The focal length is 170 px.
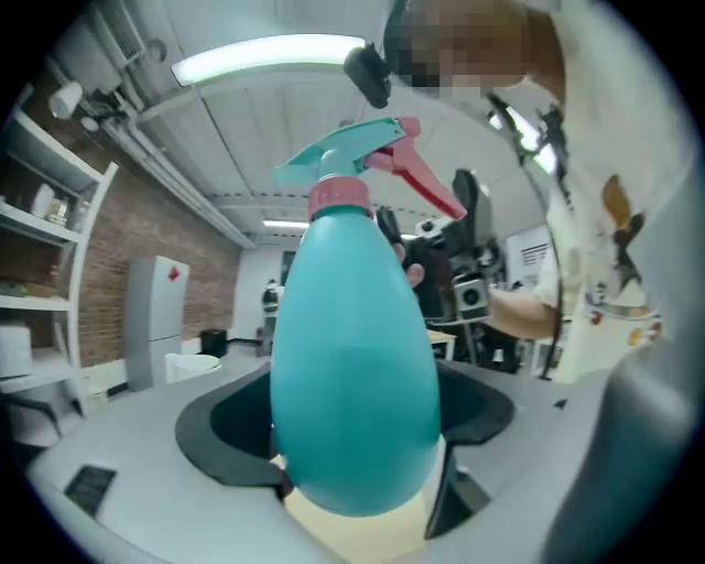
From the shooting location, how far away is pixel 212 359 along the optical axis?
0.45 m

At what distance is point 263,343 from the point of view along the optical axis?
3.25 metres

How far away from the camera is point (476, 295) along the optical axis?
147mm
